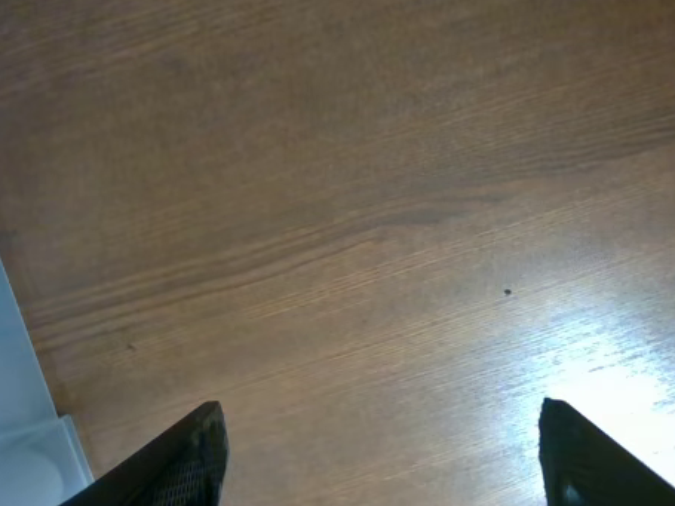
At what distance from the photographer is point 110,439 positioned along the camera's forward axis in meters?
0.368

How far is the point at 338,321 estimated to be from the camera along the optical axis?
0.358 m

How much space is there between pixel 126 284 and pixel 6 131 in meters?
0.132

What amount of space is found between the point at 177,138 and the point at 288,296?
0.136 m

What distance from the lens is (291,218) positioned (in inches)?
13.85

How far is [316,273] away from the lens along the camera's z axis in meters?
0.355

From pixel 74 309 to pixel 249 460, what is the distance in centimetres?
16.9

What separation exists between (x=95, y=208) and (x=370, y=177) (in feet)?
0.642

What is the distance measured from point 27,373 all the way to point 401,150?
31.5 centimetres

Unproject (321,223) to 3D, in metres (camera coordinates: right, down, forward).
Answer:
(-0.011, -0.021, 0.352)

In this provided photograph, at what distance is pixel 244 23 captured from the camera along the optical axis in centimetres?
34.0

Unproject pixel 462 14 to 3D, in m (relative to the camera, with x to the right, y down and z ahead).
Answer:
(0.090, -0.172, 0.338)

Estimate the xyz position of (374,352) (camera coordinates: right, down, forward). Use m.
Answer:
(0.029, 0.075, 0.360)

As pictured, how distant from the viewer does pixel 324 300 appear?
1.171ft

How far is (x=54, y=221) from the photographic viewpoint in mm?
353

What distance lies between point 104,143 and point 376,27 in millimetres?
208

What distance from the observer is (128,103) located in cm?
34.5

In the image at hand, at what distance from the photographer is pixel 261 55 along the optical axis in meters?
0.342
